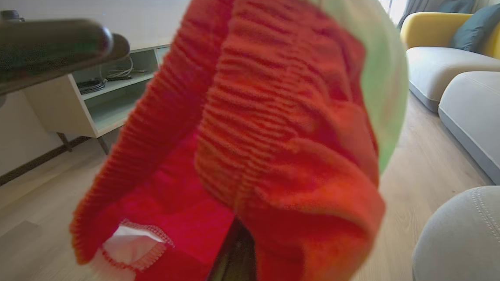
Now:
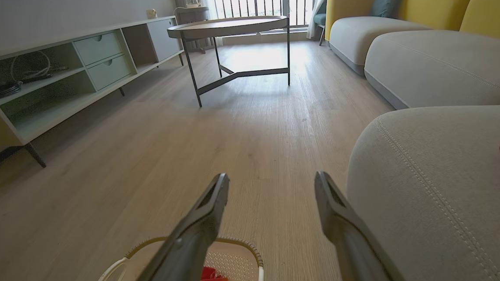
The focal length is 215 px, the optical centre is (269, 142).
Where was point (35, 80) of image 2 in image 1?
[118, 79]
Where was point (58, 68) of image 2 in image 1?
[138, 70]
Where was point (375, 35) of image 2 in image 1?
[457, 71]
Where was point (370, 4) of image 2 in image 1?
[451, 35]
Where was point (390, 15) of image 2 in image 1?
[474, 49]
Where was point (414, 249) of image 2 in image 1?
out of view
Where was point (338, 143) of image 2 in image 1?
[401, 191]
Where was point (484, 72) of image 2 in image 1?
out of view
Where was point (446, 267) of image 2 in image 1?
out of view
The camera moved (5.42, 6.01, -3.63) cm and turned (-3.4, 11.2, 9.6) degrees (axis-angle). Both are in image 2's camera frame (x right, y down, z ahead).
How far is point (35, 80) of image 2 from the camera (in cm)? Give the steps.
In image 1: (118, 79)
Lens distortion: too large to triangulate
Depth by eye ≈ 109.0 cm
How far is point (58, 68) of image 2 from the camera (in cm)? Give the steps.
In image 1: (138, 70)
Lens distortion: too large to triangulate
Depth by eye ≈ 120.2 cm
